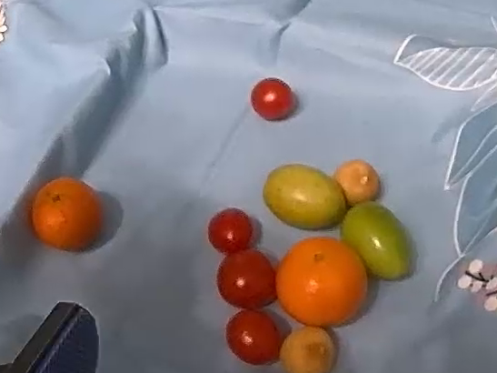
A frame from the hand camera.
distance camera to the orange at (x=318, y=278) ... 26 cm
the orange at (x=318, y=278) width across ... 4 cm
